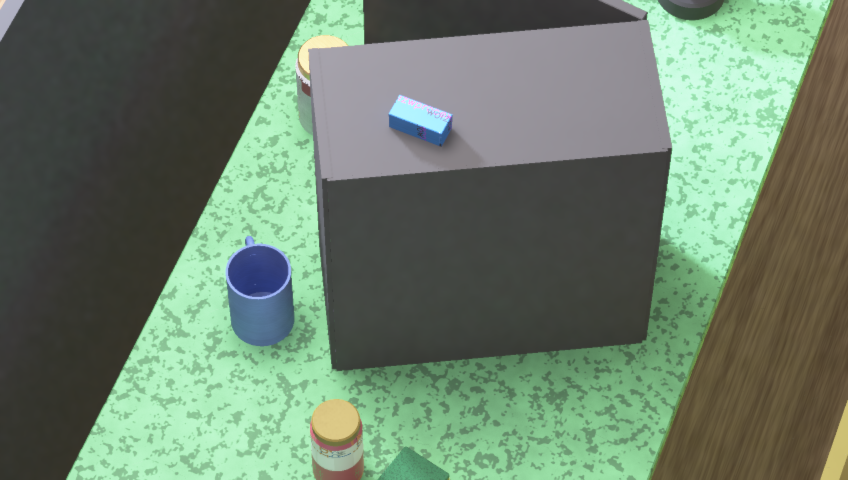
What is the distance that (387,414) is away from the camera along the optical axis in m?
3.396

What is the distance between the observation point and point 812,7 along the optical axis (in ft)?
12.265

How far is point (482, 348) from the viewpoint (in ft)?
11.223

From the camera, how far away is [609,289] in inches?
131.27

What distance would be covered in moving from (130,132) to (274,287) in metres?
0.358

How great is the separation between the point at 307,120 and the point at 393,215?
1.577 ft

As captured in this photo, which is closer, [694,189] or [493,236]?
[493,236]

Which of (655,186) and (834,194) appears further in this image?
(834,194)

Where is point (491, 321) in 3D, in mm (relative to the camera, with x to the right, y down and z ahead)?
(83, 100, 3368)

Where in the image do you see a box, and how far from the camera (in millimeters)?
[420, 120], 3084 millimeters

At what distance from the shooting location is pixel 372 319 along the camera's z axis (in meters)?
3.334

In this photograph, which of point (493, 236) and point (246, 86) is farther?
point (246, 86)

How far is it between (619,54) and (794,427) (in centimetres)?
117.7

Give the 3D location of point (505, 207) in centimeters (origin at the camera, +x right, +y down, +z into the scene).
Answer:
(9.3, -3.7, 315.7)

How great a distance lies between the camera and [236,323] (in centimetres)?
342.8

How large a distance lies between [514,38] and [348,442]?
0.514 metres

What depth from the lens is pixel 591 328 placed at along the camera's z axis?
3408 mm

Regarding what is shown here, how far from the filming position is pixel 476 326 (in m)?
3.374
